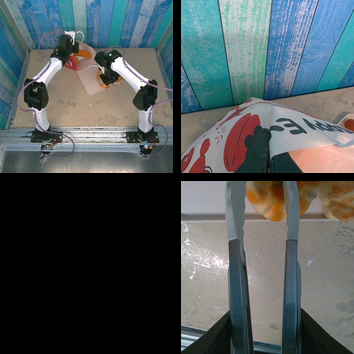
Centering the claw on the tray near x=192, y=202 means moving it 10.4cm to the left and 6.2cm up.
For the fingertips to be even with the tray near x=192, y=202, the arm must advance 14.4cm.
